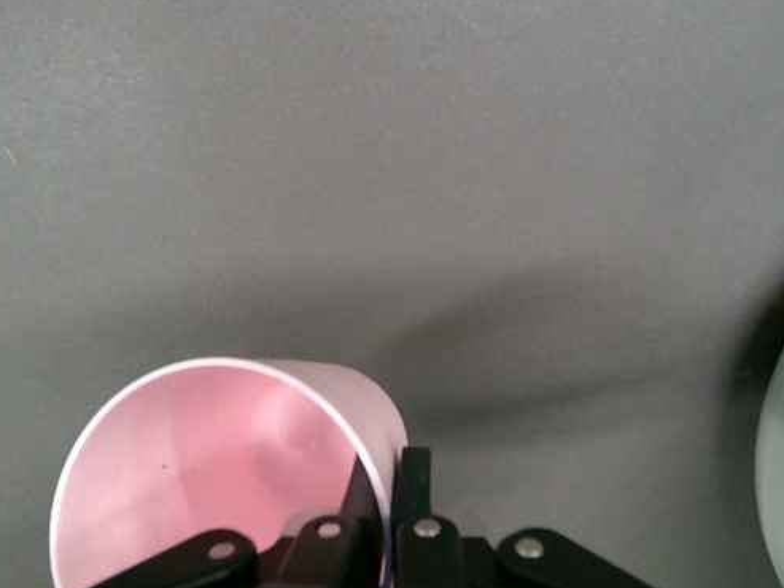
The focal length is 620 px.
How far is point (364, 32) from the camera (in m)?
0.22
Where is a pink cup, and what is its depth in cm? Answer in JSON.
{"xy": [245, 447], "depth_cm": 19.4}
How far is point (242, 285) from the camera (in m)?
0.25
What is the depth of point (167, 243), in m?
0.24
